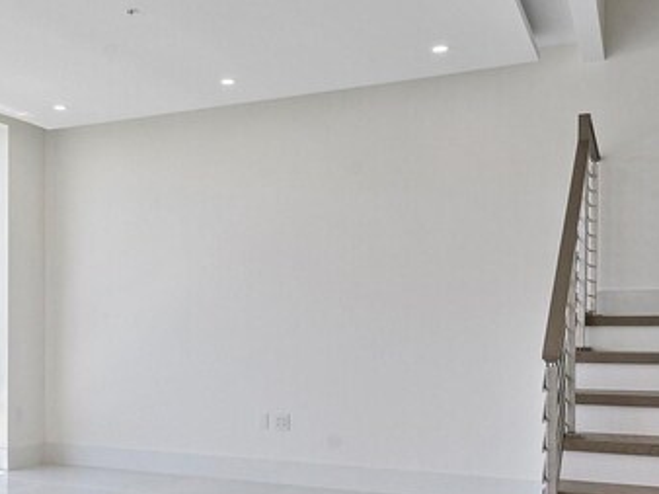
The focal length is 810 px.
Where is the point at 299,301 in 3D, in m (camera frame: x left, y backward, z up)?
(0.22, -5.79, -0.39)

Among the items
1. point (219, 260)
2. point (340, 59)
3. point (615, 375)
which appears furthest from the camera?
point (219, 260)

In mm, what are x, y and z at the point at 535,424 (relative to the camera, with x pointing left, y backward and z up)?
(-1268, -5194, -1114)

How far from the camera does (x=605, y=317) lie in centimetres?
440

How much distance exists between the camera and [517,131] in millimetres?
5401

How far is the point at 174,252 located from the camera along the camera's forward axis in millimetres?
6185

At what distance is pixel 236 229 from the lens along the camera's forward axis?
19.7ft

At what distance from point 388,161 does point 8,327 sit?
3.17m

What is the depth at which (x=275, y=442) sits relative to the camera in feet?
18.9

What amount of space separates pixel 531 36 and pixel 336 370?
241cm

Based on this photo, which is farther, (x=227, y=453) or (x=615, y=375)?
(x=227, y=453)

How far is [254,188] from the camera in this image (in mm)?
5983

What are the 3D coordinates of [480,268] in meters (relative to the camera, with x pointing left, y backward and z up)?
(-0.95, -5.40, -0.15)

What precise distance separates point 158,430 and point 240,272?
1.41 meters

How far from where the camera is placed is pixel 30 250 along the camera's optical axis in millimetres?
6397

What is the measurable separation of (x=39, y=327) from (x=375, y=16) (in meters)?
3.81

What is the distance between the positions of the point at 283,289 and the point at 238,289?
14.2 inches

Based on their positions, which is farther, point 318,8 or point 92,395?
point 92,395

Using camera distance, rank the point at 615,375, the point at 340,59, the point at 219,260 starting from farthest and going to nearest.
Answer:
the point at 219,260 → the point at 340,59 → the point at 615,375

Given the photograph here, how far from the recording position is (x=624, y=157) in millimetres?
5211

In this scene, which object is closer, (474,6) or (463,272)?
(474,6)

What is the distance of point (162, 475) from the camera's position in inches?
234

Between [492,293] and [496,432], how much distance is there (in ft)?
2.90
